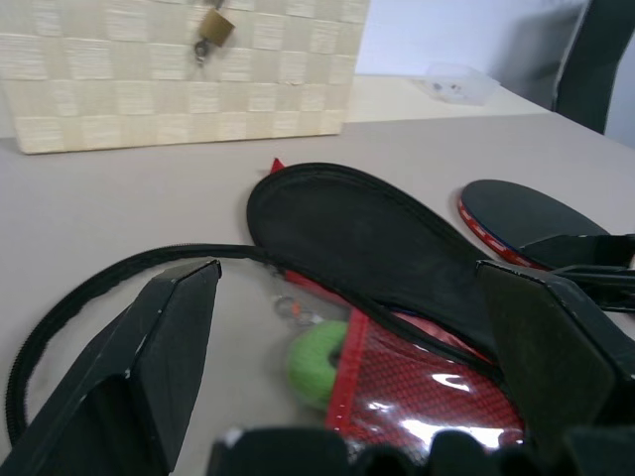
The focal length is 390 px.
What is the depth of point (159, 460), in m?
0.066
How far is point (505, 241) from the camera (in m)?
0.346
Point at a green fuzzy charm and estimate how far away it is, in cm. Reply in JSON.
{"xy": [312, 372], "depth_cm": 20.3}
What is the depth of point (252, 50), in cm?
35.7
